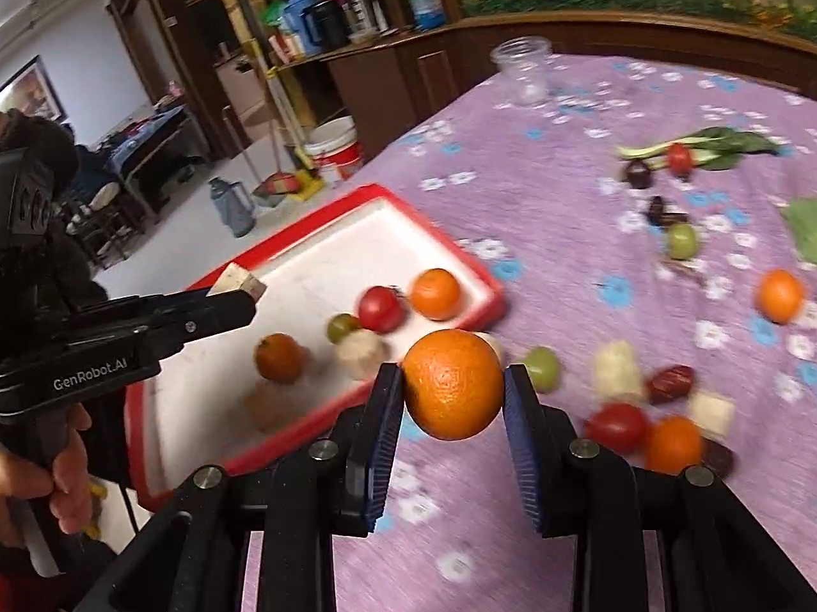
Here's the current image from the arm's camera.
1. Assuming x increases rightward, does the tomato at (618, 426) have a smaller x-coordinate than the image's centre pixel?
No
2. If a gripper meant to grasp the leftmost of the tomato at (618, 426) or the small orange at (434, 293) in the image slipped onto the other one, which did it end up grasping?
The tomato
3. If the tomato at (618, 426) were put where the small orange at (434, 293) is and the small orange at (434, 293) where the tomato at (618, 426) is, would the small orange at (434, 293) be moving toward the camera?
Yes
4. If the photo were flipped upside down, which of the small orange at (434, 293) or the tomato at (618, 426) would end up nearer the top edge?
The tomato
